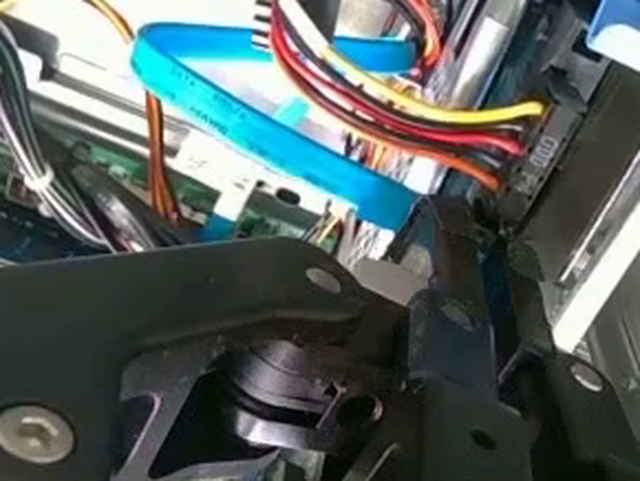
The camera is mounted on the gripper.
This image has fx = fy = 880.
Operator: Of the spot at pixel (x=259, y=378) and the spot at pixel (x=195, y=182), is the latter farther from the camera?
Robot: yes
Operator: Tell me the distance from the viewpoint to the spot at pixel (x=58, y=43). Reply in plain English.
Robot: About 31.0 cm.
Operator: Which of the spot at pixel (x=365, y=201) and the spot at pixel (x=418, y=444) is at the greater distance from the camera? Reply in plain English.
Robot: It's the spot at pixel (x=365, y=201).
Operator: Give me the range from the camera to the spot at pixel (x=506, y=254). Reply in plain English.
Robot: Close to 15.1 cm.
